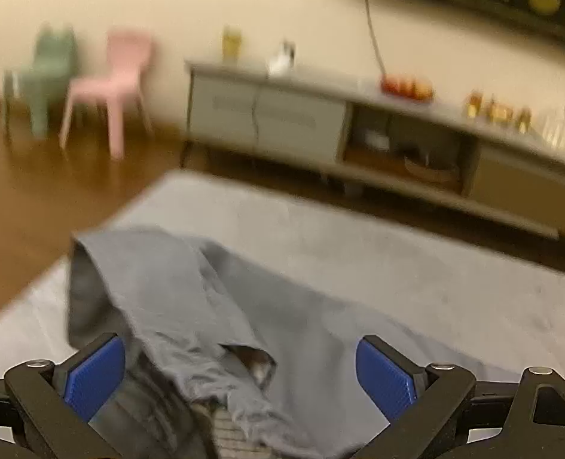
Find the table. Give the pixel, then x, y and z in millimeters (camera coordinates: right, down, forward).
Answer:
(440, 275), at (214, 60, 577)

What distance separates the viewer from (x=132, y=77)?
1.84 metres

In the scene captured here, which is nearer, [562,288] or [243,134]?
[562,288]

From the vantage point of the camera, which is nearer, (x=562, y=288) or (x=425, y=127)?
(x=562, y=288)

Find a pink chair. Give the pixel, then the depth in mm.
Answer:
(111, 90), 1815 mm

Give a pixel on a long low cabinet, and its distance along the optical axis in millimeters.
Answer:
(411,132), 1783 millimeters

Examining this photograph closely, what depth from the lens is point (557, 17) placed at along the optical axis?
1.44 metres

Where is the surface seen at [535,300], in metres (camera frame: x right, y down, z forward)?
(0.364, 0.098, 0.564)

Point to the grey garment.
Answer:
(183,318)

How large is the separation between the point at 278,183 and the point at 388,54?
72.0 centimetres

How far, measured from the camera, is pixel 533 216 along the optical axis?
1.58 m

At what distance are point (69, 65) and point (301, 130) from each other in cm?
114.1

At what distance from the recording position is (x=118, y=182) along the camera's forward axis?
1.70 m

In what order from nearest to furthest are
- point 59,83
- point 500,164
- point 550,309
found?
point 550,309, point 500,164, point 59,83

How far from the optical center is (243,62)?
1.76 metres

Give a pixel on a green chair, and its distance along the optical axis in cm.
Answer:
[48,72], 179.2 cm

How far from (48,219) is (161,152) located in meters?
0.70

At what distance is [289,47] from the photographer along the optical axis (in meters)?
1.75

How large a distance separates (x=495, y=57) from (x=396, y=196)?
75.9cm

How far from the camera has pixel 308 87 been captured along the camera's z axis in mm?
1600

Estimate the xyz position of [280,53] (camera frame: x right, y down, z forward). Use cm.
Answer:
(0.2, -73.1, 177.0)

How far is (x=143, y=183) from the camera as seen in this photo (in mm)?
1717
